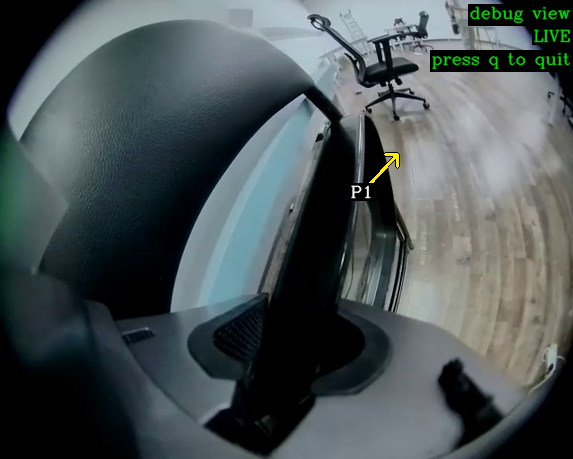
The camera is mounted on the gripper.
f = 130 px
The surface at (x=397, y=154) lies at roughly 77 cm from the camera.
